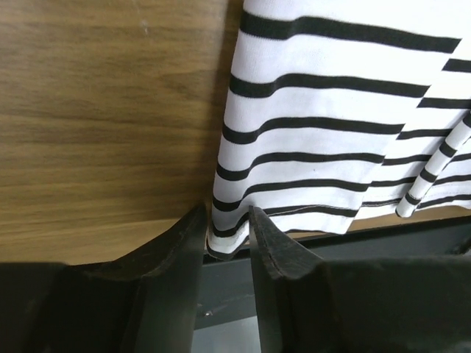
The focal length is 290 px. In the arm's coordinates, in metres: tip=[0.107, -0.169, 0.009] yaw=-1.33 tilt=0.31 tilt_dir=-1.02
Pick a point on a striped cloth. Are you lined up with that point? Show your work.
Striped cloth: pixel (350, 91)
Where the gripper would land: (226, 211)
Error right in the picture ≈ 0.052 m
Error up in the picture ≈ 0.062 m
Picture right, in the arm's axes = (cos(yaw), sin(yaw)) = (cos(-1.33), sin(-1.33)) = (0.238, -0.971)
Picture up, in the arm's axes = (-sin(yaw), cos(yaw)) = (0.971, 0.238)
Move = error right × picture right + error up × picture up = 0.052 × (0.238, -0.971) + 0.062 × (0.971, 0.238) = (0.073, -0.036) m
Goal = tip + move = (0.107, -0.169) + (0.073, -0.036) = (0.180, -0.205) m
Distance to move = √(0.073² + (-0.036)²) = 0.081 m
Lined up (within 0.02 m)? 0.081 ≥ 0.02, so no
